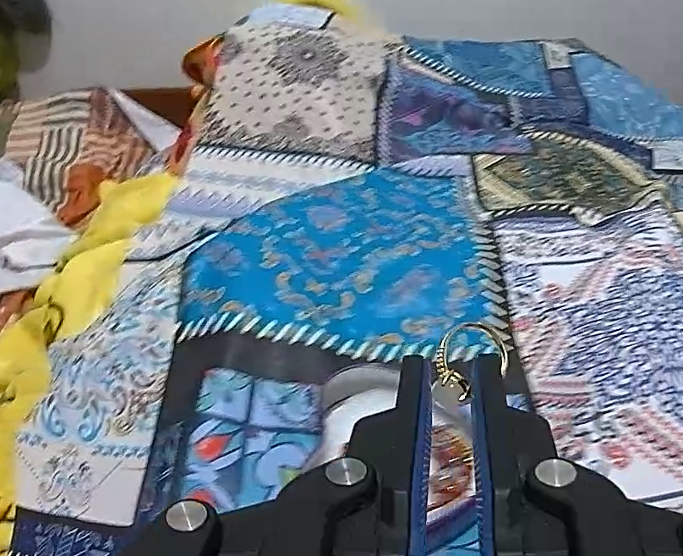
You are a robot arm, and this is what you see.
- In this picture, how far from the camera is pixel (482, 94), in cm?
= 74.8
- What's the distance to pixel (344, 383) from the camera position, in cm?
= 27.2
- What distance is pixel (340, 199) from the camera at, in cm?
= 44.5
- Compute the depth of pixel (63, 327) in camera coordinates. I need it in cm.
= 40.4
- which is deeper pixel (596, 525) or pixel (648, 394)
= pixel (648, 394)
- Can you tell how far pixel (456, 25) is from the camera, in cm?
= 140.2
